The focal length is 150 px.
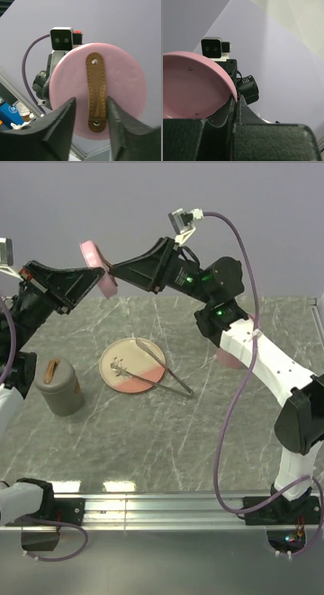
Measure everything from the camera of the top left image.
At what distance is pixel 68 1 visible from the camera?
0.591 m

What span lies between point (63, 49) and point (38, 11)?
44.4 cm

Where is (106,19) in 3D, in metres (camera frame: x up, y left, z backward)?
(0.242, -0.104, -0.575)

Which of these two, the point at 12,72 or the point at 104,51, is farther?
the point at 12,72

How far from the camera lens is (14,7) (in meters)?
0.671

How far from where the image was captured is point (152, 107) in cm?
67.0

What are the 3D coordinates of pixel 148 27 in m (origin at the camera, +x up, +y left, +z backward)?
(0.207, -0.265, -0.540)

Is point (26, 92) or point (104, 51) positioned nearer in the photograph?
point (104, 51)

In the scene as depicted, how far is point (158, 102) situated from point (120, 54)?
2.036 ft

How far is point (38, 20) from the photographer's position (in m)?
0.658

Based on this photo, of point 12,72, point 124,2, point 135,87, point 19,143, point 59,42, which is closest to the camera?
point 19,143

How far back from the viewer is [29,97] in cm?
83.7

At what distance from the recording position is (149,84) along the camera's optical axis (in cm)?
62.9

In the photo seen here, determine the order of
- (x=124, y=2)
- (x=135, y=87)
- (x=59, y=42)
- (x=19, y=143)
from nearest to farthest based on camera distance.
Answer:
(x=19, y=143) < (x=135, y=87) < (x=59, y=42) < (x=124, y=2)

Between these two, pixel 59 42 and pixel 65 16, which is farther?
pixel 65 16

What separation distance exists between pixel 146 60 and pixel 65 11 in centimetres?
39.6

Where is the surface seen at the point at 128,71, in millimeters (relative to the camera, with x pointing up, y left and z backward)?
(9, -47, -139)

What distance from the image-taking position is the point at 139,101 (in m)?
0.139

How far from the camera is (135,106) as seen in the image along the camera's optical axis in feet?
0.459

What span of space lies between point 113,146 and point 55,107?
0.084m

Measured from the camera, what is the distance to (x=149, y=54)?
579mm

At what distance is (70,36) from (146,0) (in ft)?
1.322

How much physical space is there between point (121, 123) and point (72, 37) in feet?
0.765
